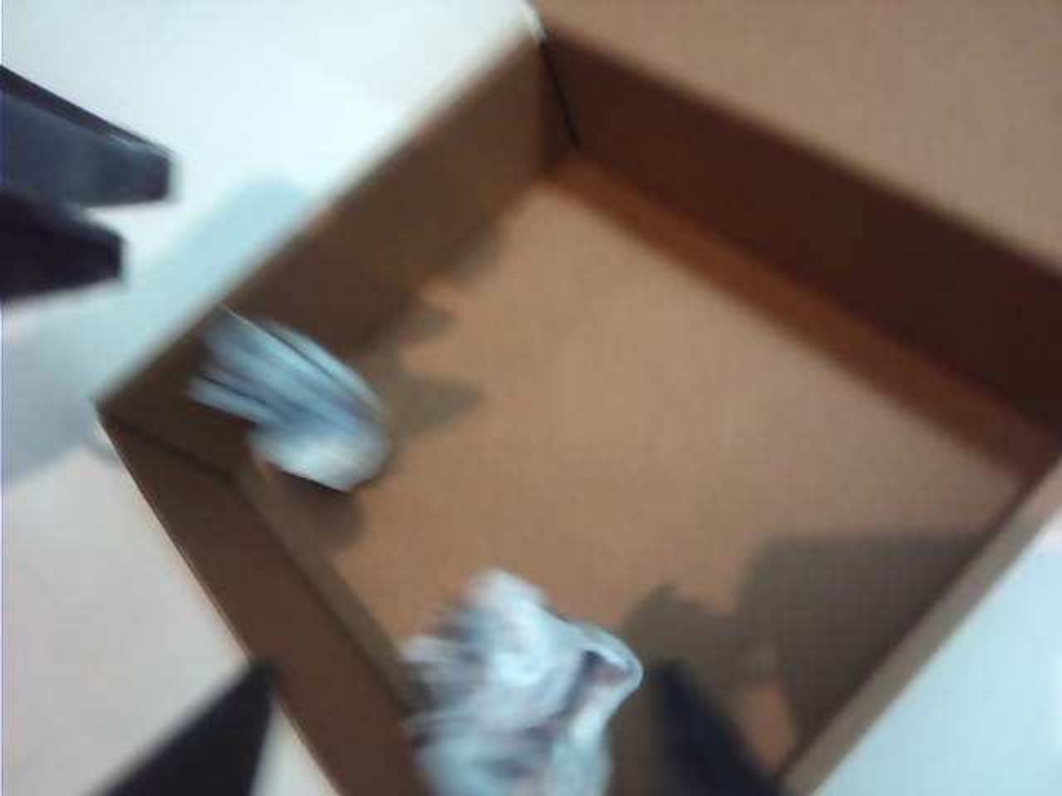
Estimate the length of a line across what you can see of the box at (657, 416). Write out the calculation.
Real span ≈ 19.8 cm
Opposite edges: (303, 732), (931, 174)
Span in pixels = √((931 − 303)² + (732 − 174)²) = 840 px
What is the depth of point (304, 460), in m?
0.243
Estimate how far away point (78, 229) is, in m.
0.136
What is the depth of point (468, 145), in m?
0.266
